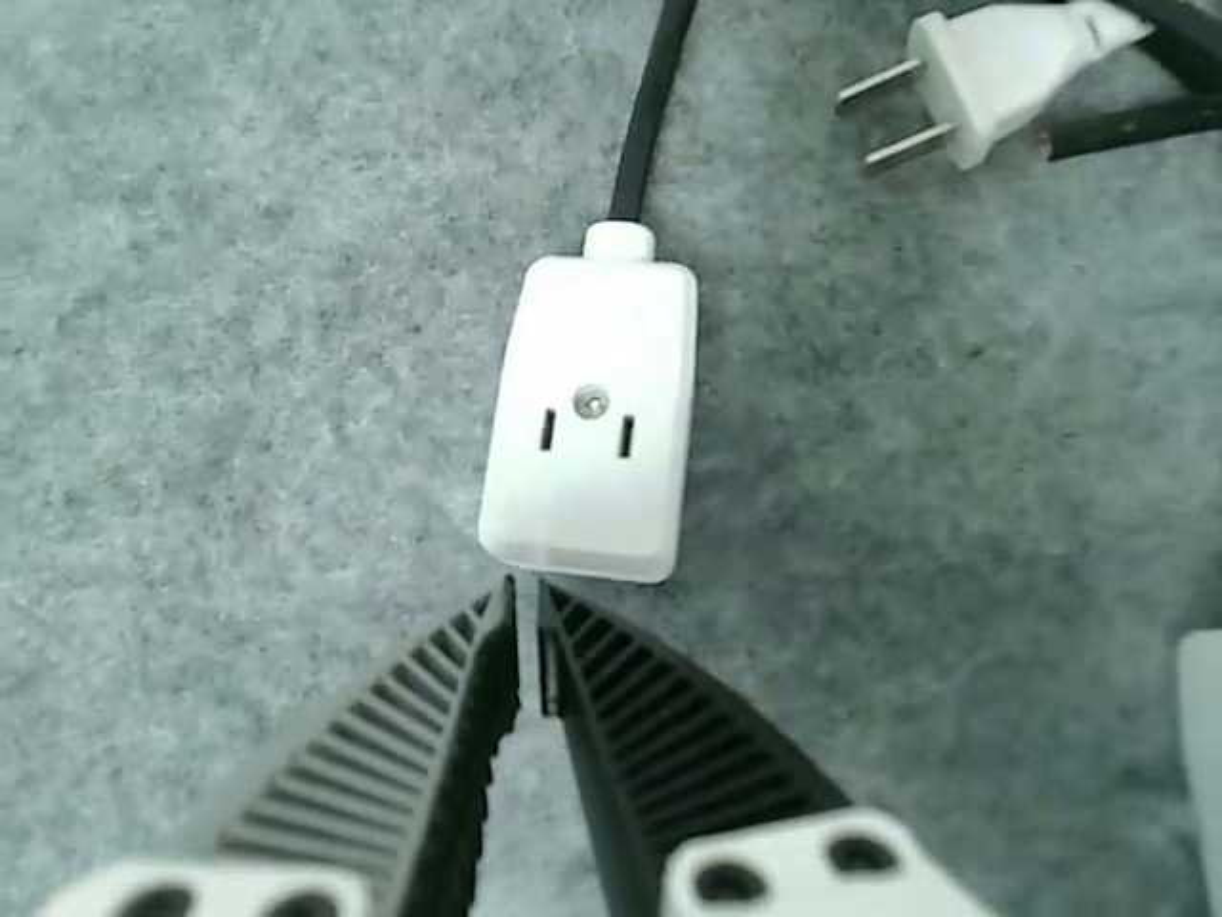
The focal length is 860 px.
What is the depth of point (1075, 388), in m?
0.142
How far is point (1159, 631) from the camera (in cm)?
13.7
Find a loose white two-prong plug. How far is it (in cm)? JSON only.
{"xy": [974, 79], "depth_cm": 13.5}
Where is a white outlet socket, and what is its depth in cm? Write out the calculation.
Location: (589, 446)
Edges: (574, 573), (612, 222)
Size in pixels = √((612 - 574)² + (573 - 222)²) = 353 px
True size ≈ 5.7 cm
Distance = focal length · true size / size in pixels = 860 · 5.7 / 353 = 13.9 cm
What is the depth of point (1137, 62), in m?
0.143
